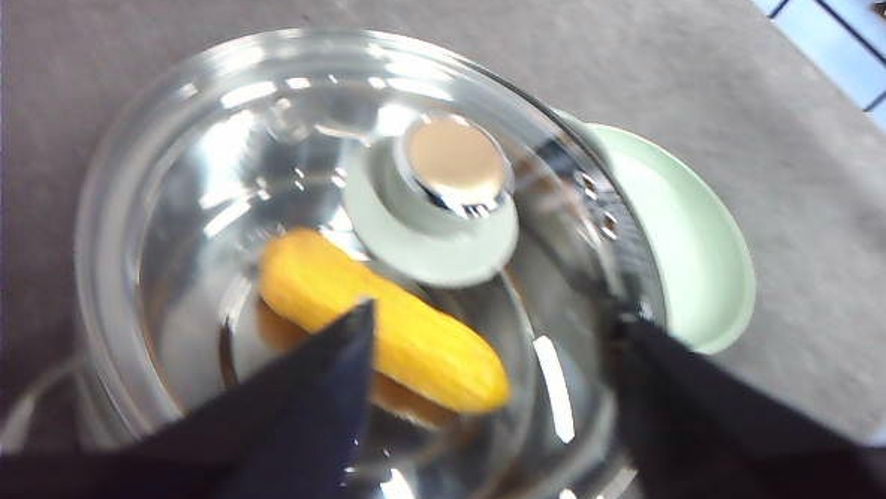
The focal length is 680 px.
[request] If the jaws kept going straight ahead, would they pass within 0.03 m of the knob seen at column 455, row 164?
[reply] yes
[request] How much approach distance remains between the fingertips and the knob seen at column 455, row 164? Use a full sentence.
[reply] Looking down the gripper's axis, the fingertips are behind the knob seen at column 455, row 164 by 0.116 m.
